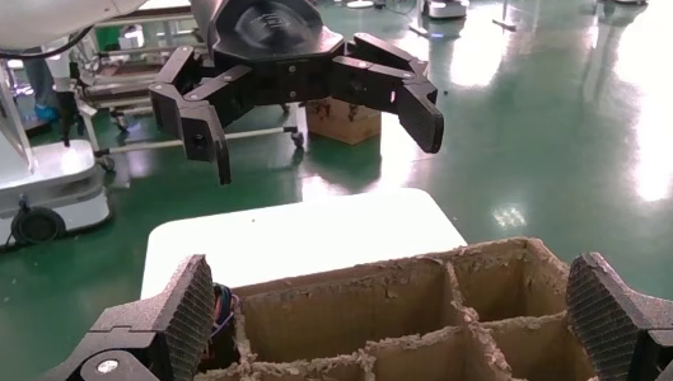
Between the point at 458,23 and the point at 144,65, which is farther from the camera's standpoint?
the point at 458,23

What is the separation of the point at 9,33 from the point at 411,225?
0.733 m

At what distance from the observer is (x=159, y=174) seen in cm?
310.5

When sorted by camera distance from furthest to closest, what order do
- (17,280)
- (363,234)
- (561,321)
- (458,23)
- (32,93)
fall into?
1. (458,23)
2. (32,93)
3. (17,280)
4. (363,234)
5. (561,321)

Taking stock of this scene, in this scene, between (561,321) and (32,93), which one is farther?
(32,93)

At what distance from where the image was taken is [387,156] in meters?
3.180

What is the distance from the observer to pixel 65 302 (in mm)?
2156

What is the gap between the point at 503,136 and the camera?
3.362 metres

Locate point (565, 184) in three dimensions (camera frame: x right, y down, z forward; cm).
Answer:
(116.8, -2.8, 280.6)

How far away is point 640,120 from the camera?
352.0 centimetres

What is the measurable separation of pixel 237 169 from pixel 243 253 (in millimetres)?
2123

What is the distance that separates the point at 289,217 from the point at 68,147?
1915mm

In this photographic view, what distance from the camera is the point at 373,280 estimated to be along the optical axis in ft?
1.623

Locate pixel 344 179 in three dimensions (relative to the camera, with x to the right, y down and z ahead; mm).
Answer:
(42, -53, 2951)

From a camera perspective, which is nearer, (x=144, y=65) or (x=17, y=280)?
(x=17, y=280)

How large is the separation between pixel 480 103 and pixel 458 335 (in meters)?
3.600

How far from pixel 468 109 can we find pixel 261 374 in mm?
3552

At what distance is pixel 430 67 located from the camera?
458.0cm

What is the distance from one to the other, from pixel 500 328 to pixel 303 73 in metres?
0.264

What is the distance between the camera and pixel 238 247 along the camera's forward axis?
104.3cm

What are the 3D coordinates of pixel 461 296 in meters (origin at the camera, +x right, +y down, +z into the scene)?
(0.107, 0.091, 0.466)

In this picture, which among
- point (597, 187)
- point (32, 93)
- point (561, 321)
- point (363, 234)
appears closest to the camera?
point (561, 321)

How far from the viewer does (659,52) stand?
15.764 ft
